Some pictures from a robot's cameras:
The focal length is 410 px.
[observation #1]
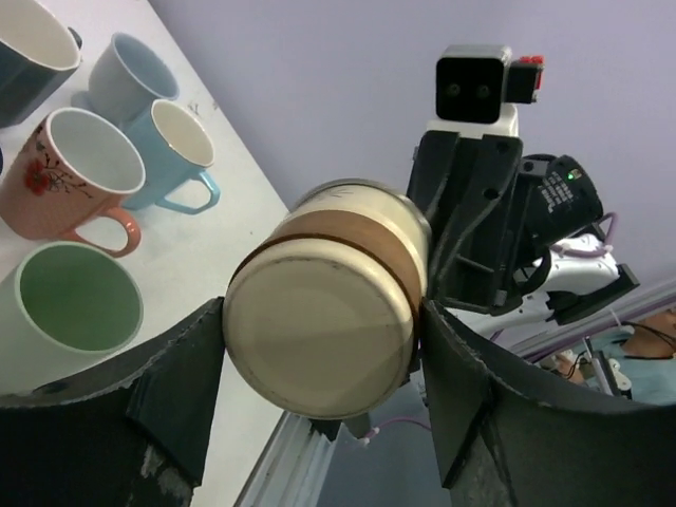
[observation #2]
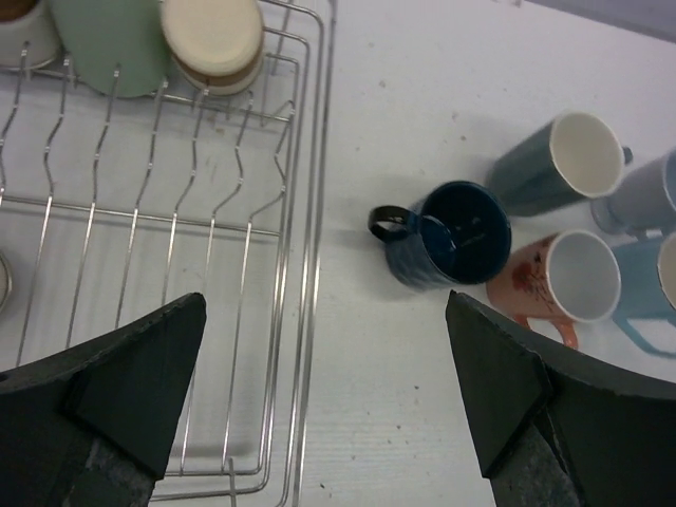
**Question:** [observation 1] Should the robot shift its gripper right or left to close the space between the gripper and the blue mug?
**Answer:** left

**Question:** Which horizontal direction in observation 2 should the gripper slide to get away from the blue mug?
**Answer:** left

